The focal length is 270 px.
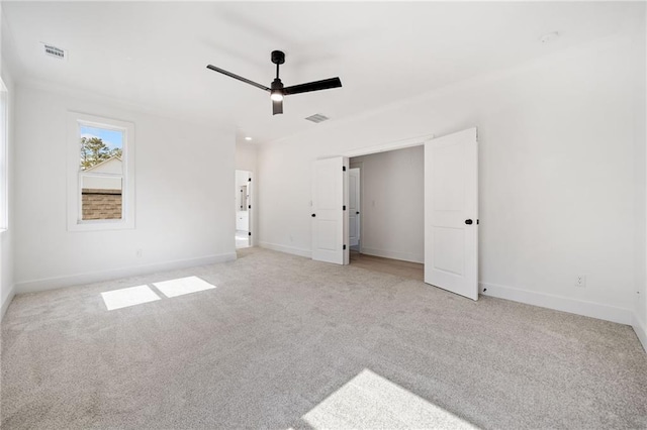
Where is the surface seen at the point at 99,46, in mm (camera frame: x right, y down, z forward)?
(-2292, -1723, 2721)

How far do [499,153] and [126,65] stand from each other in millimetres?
4554

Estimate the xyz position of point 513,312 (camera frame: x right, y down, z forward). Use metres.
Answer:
(2.01, 1.03, 2.82)

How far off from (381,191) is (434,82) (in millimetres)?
2975

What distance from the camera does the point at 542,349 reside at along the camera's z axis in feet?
6.87

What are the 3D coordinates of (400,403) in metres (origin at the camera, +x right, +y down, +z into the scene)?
(0.45, 1.09, 1.54)

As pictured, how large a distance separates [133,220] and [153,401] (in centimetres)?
361

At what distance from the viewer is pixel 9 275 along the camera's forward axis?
3127 millimetres

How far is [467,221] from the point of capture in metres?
3.29

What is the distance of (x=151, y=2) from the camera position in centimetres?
214

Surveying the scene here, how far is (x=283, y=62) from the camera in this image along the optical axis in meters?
2.88

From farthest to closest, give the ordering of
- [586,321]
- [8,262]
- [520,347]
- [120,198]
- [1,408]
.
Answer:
[120,198] → [8,262] → [586,321] → [520,347] → [1,408]

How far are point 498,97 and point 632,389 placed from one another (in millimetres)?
3008

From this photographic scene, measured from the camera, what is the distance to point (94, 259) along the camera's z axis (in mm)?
3965

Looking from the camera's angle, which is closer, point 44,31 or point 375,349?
point 375,349

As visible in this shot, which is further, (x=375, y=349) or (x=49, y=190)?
(x=49, y=190)

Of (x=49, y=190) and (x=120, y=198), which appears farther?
(x=120, y=198)

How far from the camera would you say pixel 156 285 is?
3799mm

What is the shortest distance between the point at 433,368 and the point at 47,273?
4849 millimetres

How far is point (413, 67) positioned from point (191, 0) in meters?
2.35

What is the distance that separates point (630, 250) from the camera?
2.54 m

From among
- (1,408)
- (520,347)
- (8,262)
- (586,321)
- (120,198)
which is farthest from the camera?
(120,198)

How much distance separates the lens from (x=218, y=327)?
98.0 inches
